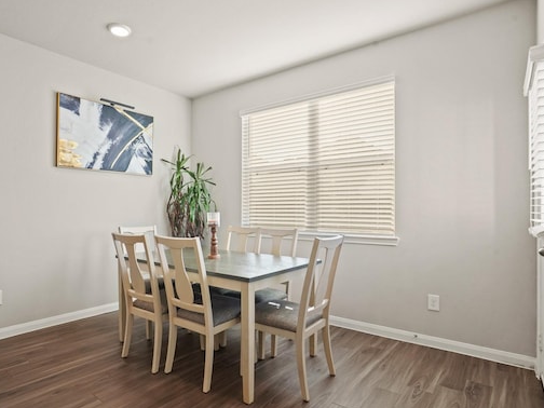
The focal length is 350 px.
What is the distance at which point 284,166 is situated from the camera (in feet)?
13.0

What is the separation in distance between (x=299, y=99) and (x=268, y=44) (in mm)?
687

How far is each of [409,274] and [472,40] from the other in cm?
192

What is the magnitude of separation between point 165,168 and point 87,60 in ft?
4.83

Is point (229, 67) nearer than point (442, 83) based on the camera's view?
No

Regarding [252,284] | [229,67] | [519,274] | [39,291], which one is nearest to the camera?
[252,284]

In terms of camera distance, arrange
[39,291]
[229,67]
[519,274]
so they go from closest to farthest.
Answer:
[519,274], [39,291], [229,67]

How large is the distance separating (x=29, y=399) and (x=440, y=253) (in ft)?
10.1

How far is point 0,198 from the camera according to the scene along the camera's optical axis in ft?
9.60

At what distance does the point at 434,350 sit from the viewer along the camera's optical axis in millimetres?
2853

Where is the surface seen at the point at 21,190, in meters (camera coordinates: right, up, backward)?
(-2.31, 0.12, -3.07)

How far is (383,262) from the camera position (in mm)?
3207

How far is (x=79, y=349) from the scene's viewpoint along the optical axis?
8.90ft

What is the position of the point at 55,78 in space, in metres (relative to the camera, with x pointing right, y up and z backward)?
(-2.14, 1.24, -3.33)

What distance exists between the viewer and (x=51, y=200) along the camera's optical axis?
10.8ft

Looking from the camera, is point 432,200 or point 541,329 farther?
point 432,200

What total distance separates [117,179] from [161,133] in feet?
2.88

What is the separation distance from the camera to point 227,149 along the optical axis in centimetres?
445

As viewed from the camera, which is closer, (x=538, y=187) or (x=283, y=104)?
(x=538, y=187)

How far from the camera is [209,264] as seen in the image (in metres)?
2.46

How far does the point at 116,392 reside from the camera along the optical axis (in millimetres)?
2067

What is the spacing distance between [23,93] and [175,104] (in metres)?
1.82

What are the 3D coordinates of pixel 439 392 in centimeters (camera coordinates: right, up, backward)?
(103, -116, -220)
